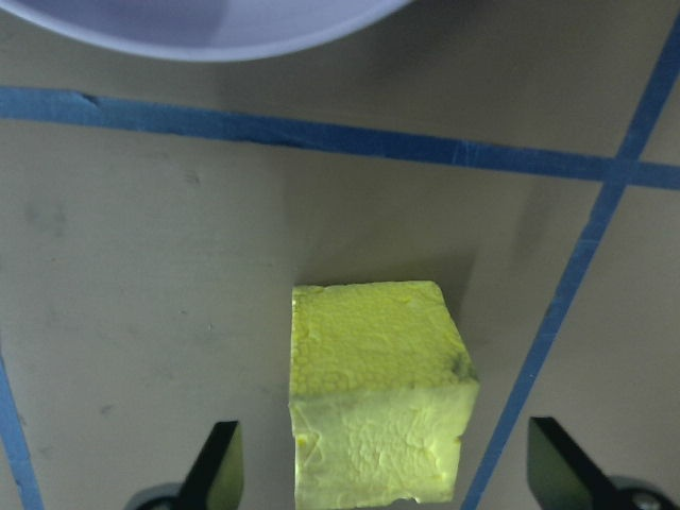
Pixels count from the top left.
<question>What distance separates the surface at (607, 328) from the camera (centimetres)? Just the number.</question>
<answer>22.9</answer>
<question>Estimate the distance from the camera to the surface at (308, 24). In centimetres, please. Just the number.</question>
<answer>13.2</answer>
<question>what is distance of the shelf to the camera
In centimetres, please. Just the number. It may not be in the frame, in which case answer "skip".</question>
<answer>skip</answer>
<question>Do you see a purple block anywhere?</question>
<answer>No.</answer>
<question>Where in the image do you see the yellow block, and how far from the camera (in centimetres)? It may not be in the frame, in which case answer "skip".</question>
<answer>(377, 398), 15.4 cm</answer>
